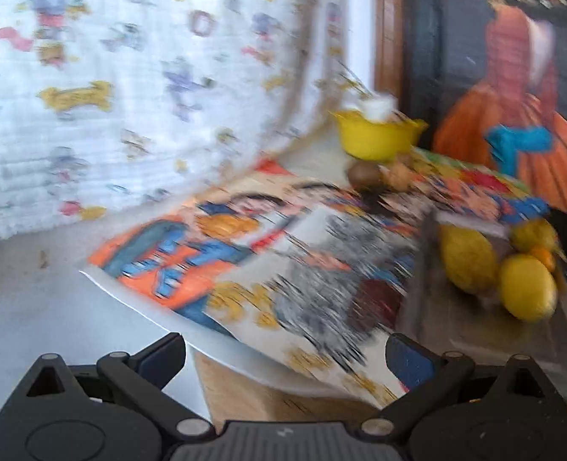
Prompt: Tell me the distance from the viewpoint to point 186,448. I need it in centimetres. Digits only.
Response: 4.7

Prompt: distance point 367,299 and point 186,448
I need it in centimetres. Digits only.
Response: 21.3

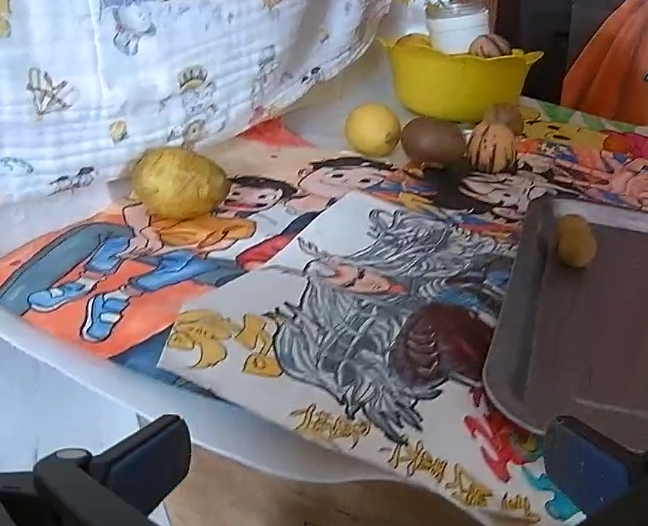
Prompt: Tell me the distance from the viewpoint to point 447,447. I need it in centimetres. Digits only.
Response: 19.6

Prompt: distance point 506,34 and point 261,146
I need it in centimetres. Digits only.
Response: 65.9

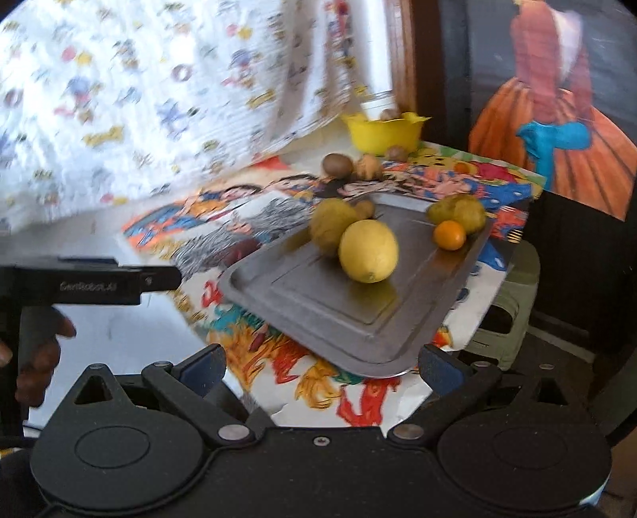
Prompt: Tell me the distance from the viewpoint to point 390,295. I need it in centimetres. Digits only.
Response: 26.1

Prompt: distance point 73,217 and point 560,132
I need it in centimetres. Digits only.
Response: 119.5

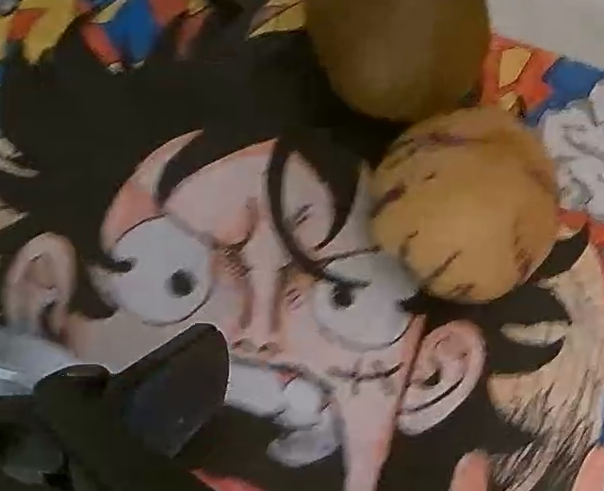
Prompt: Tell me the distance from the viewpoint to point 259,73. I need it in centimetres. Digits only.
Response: 20.6

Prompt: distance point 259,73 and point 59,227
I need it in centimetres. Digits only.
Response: 7.4

